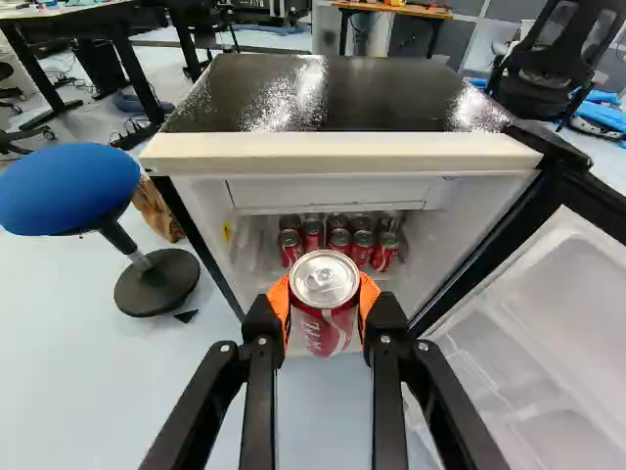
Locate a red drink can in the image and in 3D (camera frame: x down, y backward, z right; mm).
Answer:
(326, 328), at (71, -200, 3)

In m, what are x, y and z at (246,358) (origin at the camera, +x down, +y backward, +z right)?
(0.059, -0.121, -0.039)

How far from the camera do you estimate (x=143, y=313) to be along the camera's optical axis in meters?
0.854

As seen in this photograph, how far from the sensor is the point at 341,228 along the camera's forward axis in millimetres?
553

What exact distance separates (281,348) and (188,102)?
1.115ft

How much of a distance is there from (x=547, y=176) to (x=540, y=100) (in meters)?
1.740

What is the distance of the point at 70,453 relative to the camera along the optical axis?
0.646 m

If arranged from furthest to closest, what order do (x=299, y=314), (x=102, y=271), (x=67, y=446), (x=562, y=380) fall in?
1. (x=102, y=271)
2. (x=67, y=446)
3. (x=562, y=380)
4. (x=299, y=314)

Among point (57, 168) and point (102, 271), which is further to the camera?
point (102, 271)

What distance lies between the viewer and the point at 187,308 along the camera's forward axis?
3.127 ft

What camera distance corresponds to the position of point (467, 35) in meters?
2.326

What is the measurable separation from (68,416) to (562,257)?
1.284m

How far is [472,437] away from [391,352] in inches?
1.76

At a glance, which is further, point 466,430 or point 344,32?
point 344,32

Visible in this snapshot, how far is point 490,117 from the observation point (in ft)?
1.034

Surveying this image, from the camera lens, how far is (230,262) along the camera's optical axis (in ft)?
1.262

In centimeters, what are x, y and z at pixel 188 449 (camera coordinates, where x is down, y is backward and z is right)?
(7.4, -8.3, -4.9)

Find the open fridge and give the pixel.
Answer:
[332, 151]

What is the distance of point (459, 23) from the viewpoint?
2272mm
